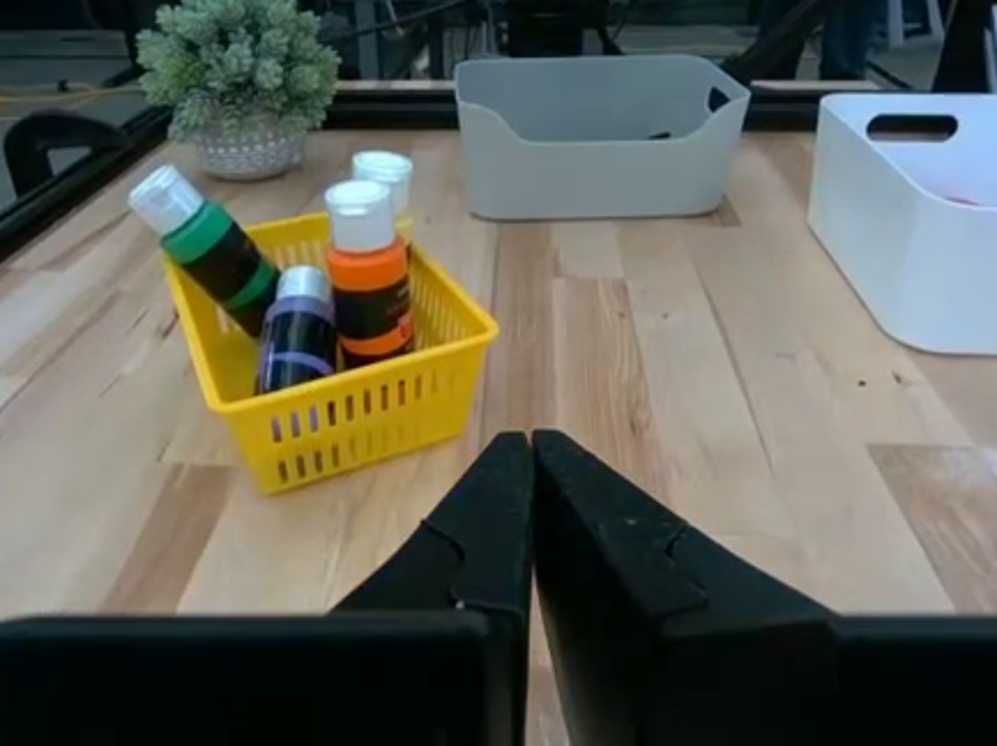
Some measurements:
Q: between the white bin at x=984, y=286 and the yellow basket at x=332, y=408 which is further from camera
A: white bin
Q: Tell me the distance from the viewpoint to the gray bin at x=599, y=148. (in mm) Leave out the unit.
A: 489
Q: Does the width of the gray bin at x=599, y=148 exceed 400 millimetres? Answer yes or no.
A: No.
